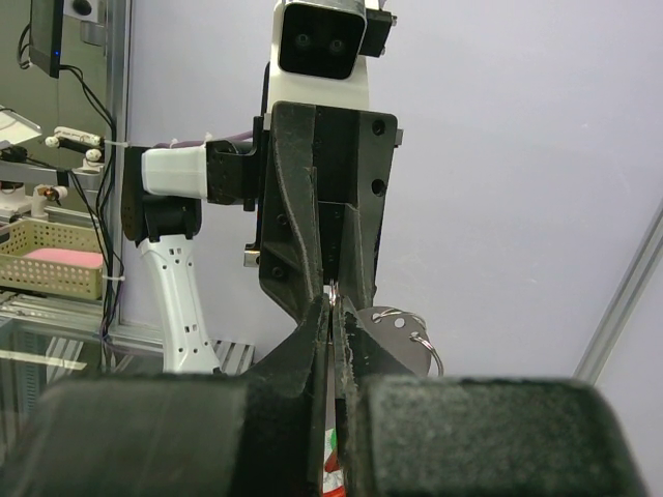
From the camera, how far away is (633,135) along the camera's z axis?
28.45 inches

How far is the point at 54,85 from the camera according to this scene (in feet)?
6.79

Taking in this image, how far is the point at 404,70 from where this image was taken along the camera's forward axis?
686 millimetres

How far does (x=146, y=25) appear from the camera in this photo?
0.65 m

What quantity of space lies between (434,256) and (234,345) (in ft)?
1.49

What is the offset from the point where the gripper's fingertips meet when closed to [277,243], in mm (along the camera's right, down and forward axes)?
(-30, -24, 67)

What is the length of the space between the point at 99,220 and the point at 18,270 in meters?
0.30

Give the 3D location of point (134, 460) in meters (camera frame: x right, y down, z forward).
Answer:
(-0.015, 0.016, 0.030)

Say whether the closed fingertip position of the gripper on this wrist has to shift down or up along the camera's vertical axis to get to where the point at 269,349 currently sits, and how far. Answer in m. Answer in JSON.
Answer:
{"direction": "down", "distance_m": 0.190}

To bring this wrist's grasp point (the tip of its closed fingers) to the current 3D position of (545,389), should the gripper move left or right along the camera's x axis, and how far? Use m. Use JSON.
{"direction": "right", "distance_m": 0.018}

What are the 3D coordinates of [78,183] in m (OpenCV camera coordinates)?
(-0.457, -0.124, 0.714)

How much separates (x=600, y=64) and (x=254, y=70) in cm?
58.8

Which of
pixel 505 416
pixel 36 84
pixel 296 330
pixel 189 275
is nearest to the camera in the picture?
pixel 505 416

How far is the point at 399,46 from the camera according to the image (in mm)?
673

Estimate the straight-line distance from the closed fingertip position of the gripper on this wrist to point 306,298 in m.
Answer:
0.03

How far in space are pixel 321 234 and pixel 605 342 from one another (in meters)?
0.88

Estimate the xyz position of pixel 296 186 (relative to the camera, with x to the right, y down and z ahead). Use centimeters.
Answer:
(-1.9, -3.2, 19.6)

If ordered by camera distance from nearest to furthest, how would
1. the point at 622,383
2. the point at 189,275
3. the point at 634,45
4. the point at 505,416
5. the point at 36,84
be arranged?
1. the point at 505,416
2. the point at 189,275
3. the point at 634,45
4. the point at 622,383
5. the point at 36,84

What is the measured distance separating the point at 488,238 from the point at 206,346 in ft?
1.82

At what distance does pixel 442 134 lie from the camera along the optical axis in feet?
2.37

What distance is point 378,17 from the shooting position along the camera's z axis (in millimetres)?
204

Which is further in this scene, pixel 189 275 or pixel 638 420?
pixel 638 420

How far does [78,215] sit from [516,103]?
123.8 centimetres

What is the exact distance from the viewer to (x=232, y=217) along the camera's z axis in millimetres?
774

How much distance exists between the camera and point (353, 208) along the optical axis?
201 millimetres

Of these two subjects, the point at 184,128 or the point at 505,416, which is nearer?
the point at 505,416
